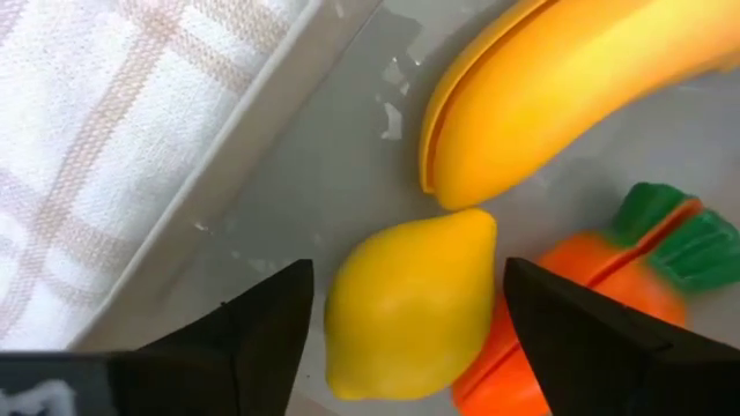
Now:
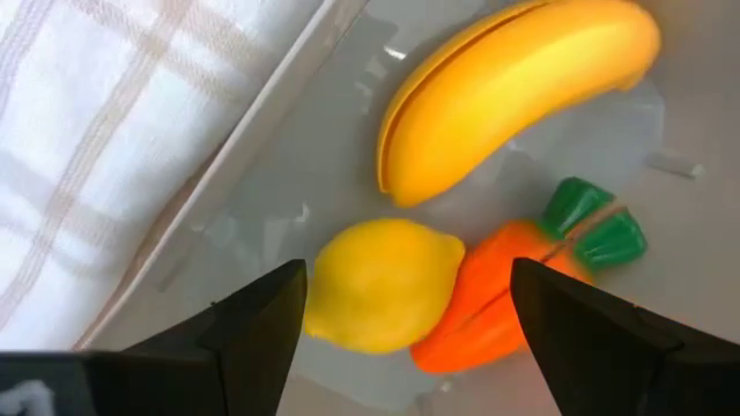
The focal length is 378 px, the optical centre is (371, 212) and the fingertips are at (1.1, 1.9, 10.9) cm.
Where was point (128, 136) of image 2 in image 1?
[130, 137]
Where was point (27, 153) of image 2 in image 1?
[11, 158]
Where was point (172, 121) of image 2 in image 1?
[182, 118]
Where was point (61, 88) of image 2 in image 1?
[51, 78]
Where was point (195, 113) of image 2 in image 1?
[209, 108]
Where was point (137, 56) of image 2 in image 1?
[140, 39]
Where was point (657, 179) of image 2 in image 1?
out of view
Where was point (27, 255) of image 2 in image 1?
[14, 279]
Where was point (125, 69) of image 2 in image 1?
[126, 56]
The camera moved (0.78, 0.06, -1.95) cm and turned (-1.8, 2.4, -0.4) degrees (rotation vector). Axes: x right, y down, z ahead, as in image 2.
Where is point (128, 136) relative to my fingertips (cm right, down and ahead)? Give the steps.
In image 1: (130, 137)
Lens distortion: small
Corrected for the turn = (130, 137) rotated by (1.8, -2.4, 0.4) degrees = (106, 120)
Shift in x = 106 - 128 = -22 px
Pixels from centre = 106 - 371 = -265 px
Depth = (focal length * move right - pixels from centre * move ahead) / shift = (378 * 0.78 - (-265) * (-1.95)) / (-22) = (294.84 - 516.75) / (-22) = -221.91 / (-22) = 10.1 cm
Right of the camera = (x - centre x) * depth / focal length = (128 - 371) * 10.1 / 378 = -6.5 cm
Down from the camera = (y - centre y) * depth / focal length = (136 - 212) * 10.1 / 378 = -2.0 cm
Offset = (right, down, depth) - fingertips = (-6.5, -2.0, 10.1) - (1.1, 1.9, 10.9) = (-7.6, -3.9, -0.8) cm
Would the fingertips close on that exact spot? no
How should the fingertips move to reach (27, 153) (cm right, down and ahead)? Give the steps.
In image 1: (11, 158)
Lens distortion: small
Corrected for the turn = (11, 158) rotated by (1.8, -2.4, 0.4) degrees = (-22, 141)
Shift in x = -22 - 27 = -49 px
Pixels from centre = -22 - 371 = -393 px
Depth = (focal length * move right - pixels from centre * move ahead) / shift = (378 * 0.78 - (-393) * (-1.95)) / (-49) = (294.84 - 766.35) / (-49) = -471.51 / (-49) = 9.6 cm
Right of the camera ≈ -8.9 cm
Down from the camera ≈ -1.5 cm
Offset = (right, down, depth) - fingertips = (-8.9, -1.5, 9.6) - (1.1, 1.9, 10.9) = (-10.0, -3.4, -1.3) cm
Would the fingertips close on that exact spot? no
